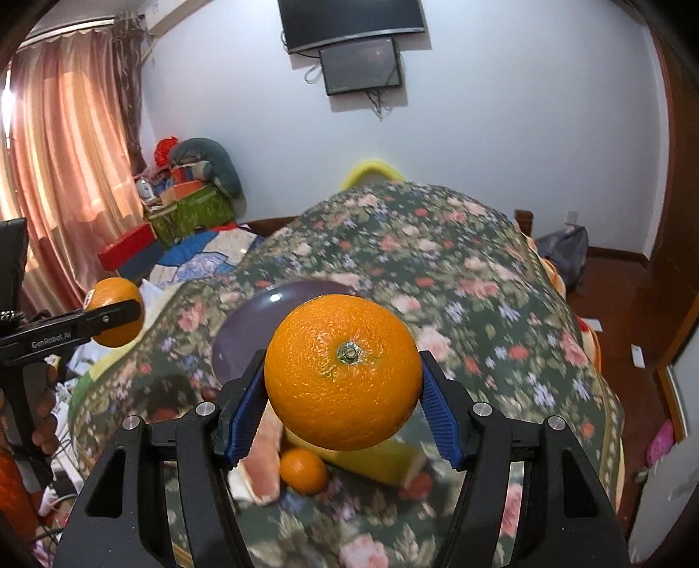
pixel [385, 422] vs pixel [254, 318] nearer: pixel [385, 422]
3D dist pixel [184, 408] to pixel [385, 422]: 26.1 centimetres
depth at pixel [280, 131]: 137.9 centimetres
